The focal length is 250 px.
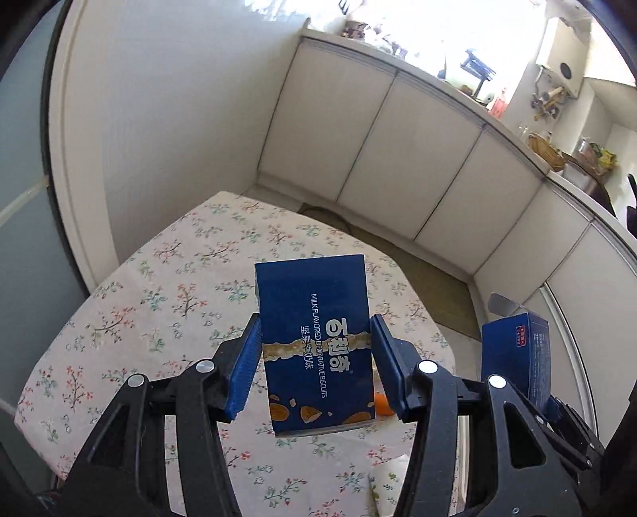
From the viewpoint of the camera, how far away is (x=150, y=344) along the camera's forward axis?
247mm

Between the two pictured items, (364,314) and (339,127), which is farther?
(339,127)

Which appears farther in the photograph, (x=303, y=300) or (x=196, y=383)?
(x=303, y=300)

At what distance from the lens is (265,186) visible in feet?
3.78

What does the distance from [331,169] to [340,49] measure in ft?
1.74

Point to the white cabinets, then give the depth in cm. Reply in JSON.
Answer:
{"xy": [398, 167], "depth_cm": 92.2}

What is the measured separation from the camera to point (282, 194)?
1.16 metres

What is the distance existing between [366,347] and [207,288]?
0.30m

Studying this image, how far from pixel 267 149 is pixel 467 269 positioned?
1148 mm

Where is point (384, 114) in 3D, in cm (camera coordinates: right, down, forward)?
(25.6, -56.4, 80.6)

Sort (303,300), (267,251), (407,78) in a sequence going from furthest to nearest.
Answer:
1. (407,78)
2. (267,251)
3. (303,300)

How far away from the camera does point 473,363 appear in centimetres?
78.1

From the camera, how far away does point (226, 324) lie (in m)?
0.32

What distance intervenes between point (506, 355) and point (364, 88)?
3.171 feet

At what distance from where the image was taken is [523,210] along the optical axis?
2.739 feet

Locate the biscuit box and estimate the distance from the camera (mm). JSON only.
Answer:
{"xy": [315, 346], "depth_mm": 114}

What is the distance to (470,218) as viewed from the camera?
3.122 ft

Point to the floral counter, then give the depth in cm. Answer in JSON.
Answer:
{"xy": [159, 318], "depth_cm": 27.6}

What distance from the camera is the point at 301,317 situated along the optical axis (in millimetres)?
115

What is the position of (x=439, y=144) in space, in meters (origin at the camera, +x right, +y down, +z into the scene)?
(0.485, -0.461, 0.815)
